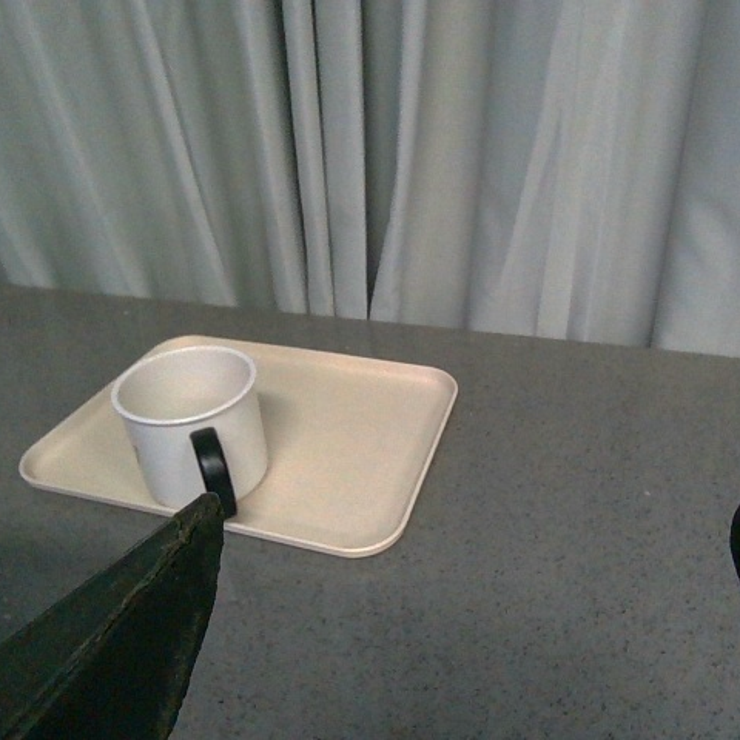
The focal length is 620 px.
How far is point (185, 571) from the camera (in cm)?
8.5
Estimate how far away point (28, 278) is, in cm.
76.7
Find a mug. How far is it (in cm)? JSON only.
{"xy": [185, 401], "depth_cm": 44.8}
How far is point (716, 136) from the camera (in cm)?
48.4
